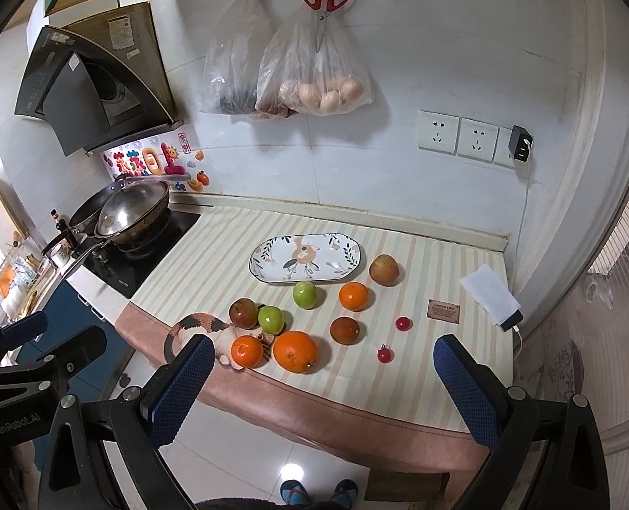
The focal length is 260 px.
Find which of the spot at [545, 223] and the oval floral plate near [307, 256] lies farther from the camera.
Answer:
The oval floral plate near [307, 256].
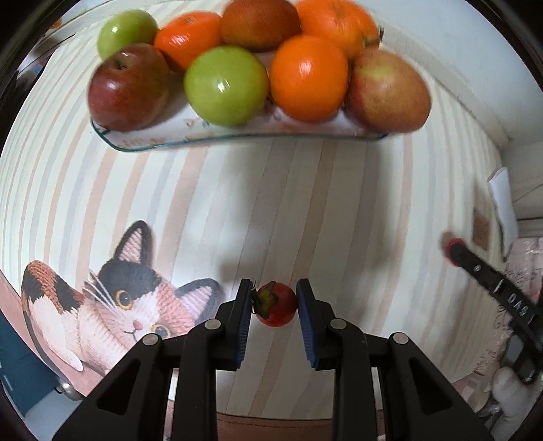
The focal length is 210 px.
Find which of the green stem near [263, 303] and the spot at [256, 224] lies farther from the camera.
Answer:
The spot at [256, 224].
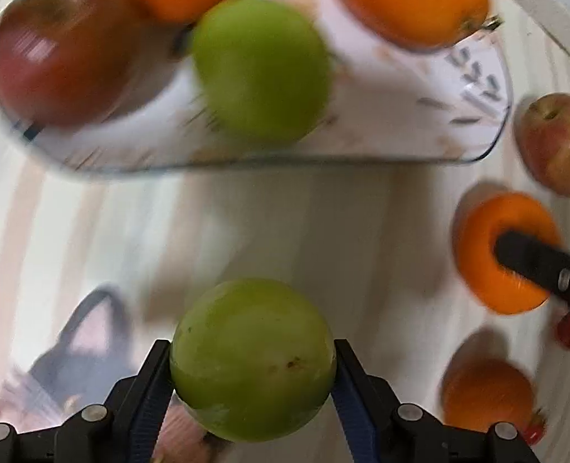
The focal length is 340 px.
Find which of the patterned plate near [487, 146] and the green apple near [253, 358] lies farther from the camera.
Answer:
The patterned plate.
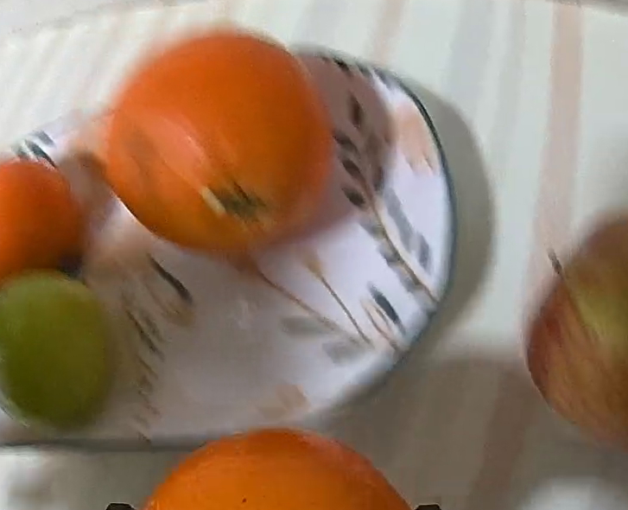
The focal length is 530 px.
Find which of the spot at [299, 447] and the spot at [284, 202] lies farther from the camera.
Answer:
The spot at [284, 202].
